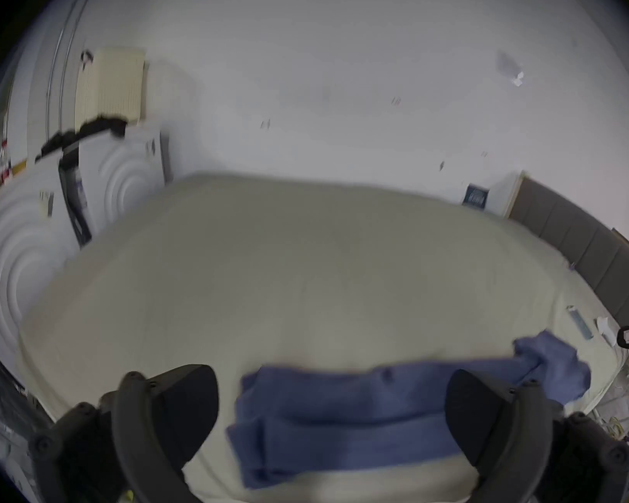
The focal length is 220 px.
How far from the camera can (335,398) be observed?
8.81 inches

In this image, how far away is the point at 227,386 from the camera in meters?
0.233

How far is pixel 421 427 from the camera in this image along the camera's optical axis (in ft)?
0.612

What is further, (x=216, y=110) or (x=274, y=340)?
(x=216, y=110)

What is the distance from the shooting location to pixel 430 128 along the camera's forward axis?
0.939 m

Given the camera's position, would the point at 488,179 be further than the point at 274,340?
Yes

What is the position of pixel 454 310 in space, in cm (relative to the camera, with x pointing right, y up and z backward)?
(27.6, -11.3, -36.3)

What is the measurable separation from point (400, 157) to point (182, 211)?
1039 millimetres

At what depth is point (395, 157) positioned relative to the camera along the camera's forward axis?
3.432 feet

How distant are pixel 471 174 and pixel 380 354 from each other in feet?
4.208

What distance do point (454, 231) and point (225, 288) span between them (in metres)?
0.745

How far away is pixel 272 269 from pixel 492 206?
4.794 feet

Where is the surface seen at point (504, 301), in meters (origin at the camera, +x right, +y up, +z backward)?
(0.461, -0.114, -0.388)

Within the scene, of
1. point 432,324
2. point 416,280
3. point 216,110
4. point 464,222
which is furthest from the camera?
point 216,110

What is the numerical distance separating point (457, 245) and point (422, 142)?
699mm

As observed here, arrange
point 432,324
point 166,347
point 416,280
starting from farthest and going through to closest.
point 416,280
point 432,324
point 166,347

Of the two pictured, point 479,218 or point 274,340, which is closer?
point 274,340

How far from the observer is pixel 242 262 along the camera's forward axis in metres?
0.447

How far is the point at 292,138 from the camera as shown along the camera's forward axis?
1.040 meters

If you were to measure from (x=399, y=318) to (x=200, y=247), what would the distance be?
46.2 centimetres

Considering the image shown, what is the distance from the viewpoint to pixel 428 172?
1.070 m

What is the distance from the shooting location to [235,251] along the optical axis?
47.9 cm

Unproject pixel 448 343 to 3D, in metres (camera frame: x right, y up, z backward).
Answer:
(0.223, -0.153, -0.298)
